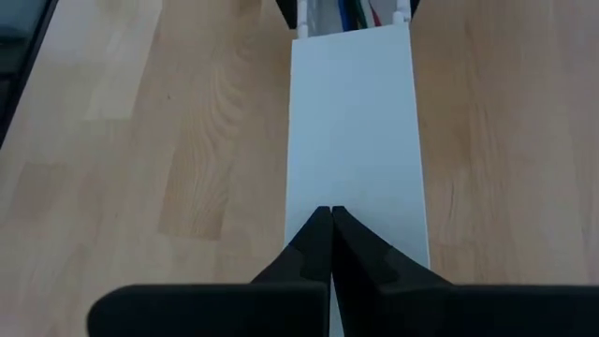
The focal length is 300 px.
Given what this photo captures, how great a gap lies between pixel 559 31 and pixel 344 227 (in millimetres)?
143

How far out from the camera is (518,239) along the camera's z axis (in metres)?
0.127

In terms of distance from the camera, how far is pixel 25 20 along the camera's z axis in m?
0.216

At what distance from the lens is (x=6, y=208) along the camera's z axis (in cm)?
19.3

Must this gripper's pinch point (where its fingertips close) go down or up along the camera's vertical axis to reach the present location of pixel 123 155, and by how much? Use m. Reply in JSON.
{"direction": "up", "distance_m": 0.026}

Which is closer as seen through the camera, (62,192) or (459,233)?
(459,233)

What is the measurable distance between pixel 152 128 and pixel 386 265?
162 mm

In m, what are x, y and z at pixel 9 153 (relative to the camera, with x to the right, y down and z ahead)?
(-0.196, -0.011, 0.201)

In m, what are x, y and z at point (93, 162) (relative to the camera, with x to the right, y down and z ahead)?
(-0.128, -0.004, 0.184)

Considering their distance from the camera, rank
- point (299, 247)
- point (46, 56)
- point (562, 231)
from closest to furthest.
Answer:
point (299, 247) < point (562, 231) < point (46, 56)

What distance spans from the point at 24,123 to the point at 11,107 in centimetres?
1.7

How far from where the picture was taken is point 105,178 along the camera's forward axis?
179 mm

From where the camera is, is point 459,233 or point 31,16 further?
point 31,16

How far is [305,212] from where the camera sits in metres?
0.105

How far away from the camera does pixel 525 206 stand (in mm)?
128

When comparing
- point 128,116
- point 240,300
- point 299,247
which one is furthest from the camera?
point 128,116

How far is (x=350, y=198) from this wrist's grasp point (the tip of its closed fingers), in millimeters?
12

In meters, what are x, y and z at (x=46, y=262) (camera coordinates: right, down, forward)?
(-0.152, 0.055, 0.178)

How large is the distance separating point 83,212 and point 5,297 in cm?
6.9

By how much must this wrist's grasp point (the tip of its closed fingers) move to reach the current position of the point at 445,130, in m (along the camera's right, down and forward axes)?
(0.056, -0.036, 0.032)

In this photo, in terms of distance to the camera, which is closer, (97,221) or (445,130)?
(445,130)

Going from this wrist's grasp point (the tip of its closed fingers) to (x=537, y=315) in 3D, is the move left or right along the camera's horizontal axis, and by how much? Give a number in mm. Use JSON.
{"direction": "right", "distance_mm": 17}

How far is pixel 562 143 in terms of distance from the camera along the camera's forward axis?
5.09 inches

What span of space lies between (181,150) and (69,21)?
0.141m

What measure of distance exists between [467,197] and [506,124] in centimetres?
3.8

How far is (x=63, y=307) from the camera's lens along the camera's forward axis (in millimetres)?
170

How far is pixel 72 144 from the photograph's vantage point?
0.190 metres
